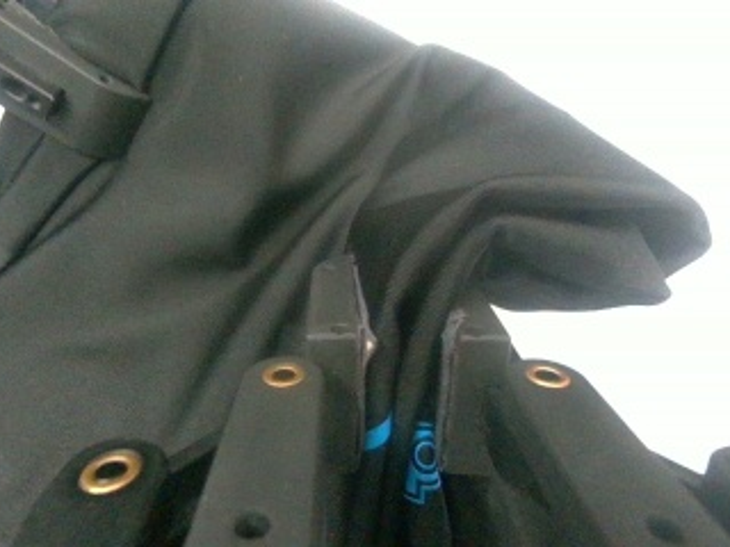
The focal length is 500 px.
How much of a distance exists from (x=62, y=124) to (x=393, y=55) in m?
0.088

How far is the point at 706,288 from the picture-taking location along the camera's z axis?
0.208m

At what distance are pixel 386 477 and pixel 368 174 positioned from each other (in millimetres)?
69

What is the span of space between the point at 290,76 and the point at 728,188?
21.6cm

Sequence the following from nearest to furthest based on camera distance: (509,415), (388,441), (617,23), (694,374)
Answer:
(509,415)
(388,441)
(694,374)
(617,23)

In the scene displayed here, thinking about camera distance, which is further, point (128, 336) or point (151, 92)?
point (151, 92)

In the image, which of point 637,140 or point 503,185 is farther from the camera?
point 637,140

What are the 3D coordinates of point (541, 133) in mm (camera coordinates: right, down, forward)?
(40, -32, 116)

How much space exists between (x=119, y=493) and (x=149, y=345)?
75 millimetres

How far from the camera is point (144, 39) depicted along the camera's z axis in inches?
5.69

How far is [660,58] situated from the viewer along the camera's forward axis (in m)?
0.295

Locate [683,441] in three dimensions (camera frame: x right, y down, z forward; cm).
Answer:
(10.9, 5.8, 17.5)

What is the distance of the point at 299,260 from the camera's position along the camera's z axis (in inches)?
4.78

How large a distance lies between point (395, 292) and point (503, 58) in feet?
0.827

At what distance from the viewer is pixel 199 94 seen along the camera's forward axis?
5.48 inches

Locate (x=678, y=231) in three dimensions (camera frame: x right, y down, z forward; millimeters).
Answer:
(66, -9, 108)

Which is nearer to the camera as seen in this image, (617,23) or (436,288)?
(436,288)

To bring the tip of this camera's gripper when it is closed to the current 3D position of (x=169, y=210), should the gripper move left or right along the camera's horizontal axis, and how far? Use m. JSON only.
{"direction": "left", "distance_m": 0.055}

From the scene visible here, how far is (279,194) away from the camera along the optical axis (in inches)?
5.11

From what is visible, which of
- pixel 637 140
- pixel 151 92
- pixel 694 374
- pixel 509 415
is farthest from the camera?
pixel 637 140

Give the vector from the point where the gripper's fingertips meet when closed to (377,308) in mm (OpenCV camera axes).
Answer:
(0, 1, -14)

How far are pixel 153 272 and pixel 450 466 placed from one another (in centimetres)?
8.9

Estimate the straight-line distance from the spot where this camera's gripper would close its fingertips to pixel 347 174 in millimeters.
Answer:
36

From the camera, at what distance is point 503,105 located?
0.409 ft

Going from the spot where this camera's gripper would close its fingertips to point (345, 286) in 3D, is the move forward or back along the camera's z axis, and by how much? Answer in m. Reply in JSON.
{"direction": "back", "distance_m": 0.024}

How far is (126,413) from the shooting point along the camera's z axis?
111 mm

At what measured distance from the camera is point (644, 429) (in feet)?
0.582
